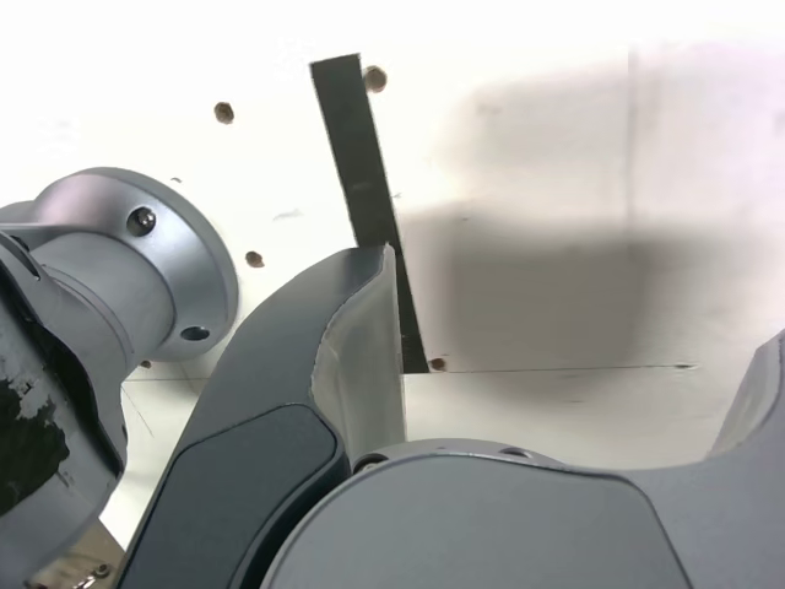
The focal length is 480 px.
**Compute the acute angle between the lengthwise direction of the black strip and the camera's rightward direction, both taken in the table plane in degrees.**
77

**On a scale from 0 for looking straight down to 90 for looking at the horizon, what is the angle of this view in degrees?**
33

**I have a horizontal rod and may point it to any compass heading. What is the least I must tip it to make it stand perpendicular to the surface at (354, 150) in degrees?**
90

